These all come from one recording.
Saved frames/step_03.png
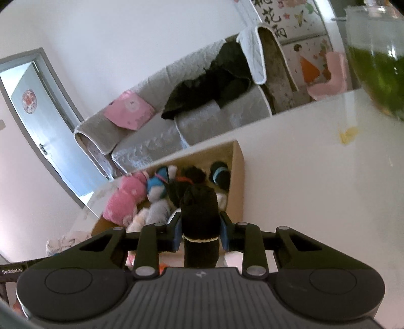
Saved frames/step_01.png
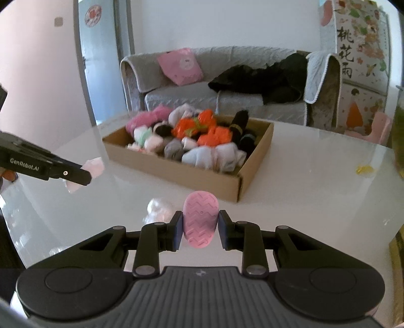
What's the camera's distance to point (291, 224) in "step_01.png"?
About 22.5 cm.
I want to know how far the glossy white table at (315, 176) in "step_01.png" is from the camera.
About 30.0 cm.
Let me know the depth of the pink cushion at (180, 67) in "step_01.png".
About 146.7 cm.
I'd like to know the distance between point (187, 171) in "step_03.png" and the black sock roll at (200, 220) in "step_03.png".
About 25.1 cm.
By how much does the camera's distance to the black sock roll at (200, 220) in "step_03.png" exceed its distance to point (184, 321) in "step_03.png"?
About 8.0 cm.
